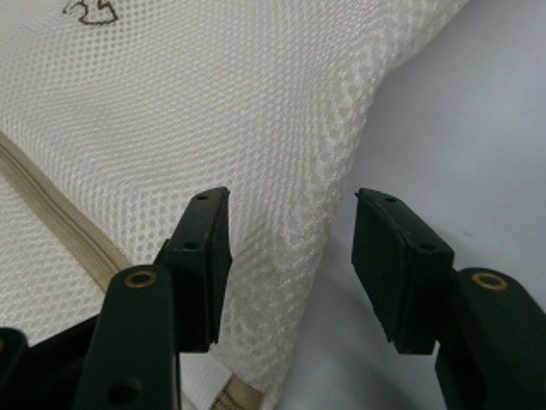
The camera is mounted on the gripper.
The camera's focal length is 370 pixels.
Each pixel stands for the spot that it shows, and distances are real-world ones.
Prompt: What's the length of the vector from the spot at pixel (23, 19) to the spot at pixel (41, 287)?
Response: About 19.5 centimeters

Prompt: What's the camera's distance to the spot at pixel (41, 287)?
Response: About 15.3 centimeters

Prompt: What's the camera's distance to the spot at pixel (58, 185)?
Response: About 17.4 centimeters

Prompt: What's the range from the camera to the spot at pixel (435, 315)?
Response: About 7.5 centimeters

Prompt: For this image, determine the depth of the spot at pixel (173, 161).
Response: About 17.0 centimeters

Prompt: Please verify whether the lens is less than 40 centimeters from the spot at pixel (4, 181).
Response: Yes

